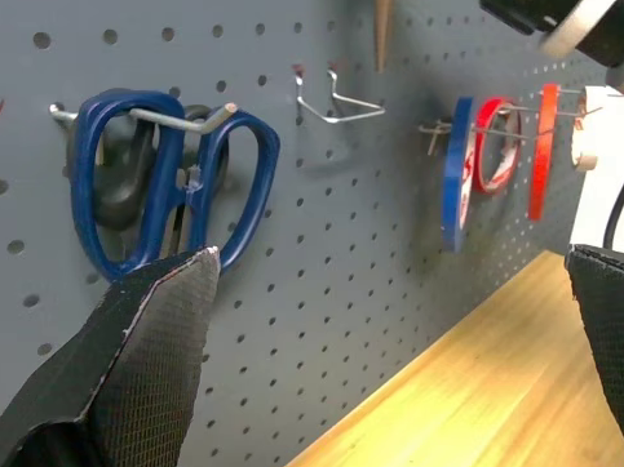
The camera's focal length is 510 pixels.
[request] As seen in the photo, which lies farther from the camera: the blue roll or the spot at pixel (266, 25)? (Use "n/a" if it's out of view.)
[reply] It would be the blue roll.
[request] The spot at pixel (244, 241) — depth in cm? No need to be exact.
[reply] Approximately 23 cm.
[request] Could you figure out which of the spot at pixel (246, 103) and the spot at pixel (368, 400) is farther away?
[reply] The spot at pixel (368, 400) is the farther one.
